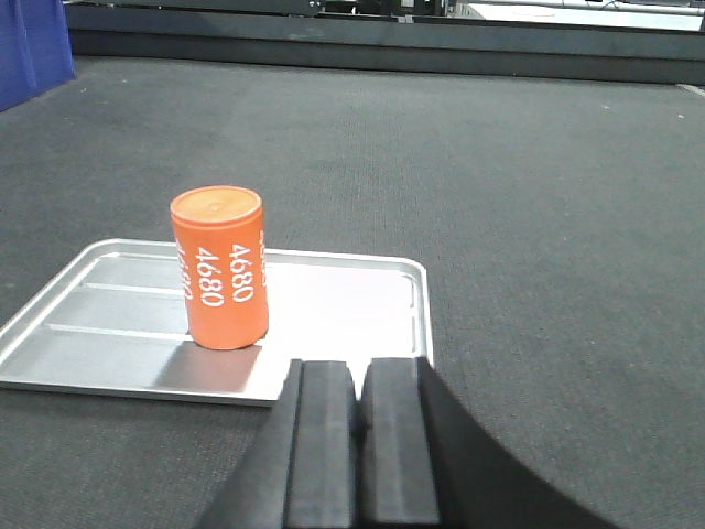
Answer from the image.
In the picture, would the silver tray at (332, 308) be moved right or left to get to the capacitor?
left

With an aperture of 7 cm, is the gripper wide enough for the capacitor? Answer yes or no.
yes

